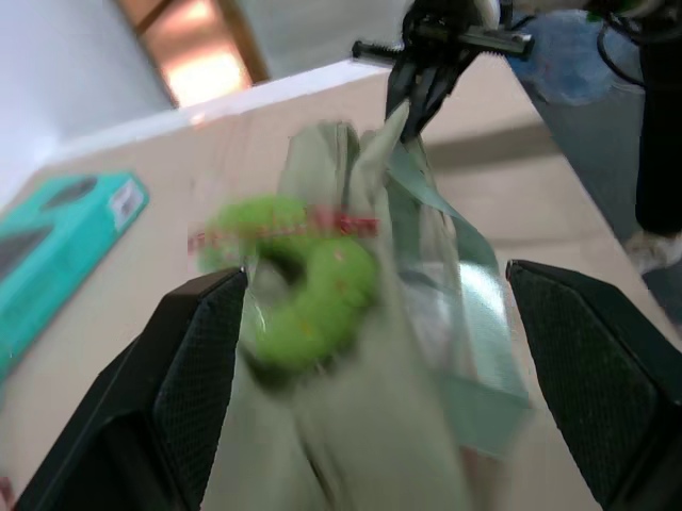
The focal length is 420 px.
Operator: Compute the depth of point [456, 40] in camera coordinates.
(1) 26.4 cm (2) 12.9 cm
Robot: 1
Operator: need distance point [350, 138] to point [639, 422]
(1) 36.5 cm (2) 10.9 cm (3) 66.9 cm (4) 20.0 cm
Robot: 4
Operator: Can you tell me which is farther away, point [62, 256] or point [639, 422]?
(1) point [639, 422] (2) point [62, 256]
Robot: 2
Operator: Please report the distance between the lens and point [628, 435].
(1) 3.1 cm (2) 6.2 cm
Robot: 2
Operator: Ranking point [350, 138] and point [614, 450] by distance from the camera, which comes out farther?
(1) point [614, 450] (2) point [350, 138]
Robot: 2
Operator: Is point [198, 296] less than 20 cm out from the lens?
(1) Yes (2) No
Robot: 1
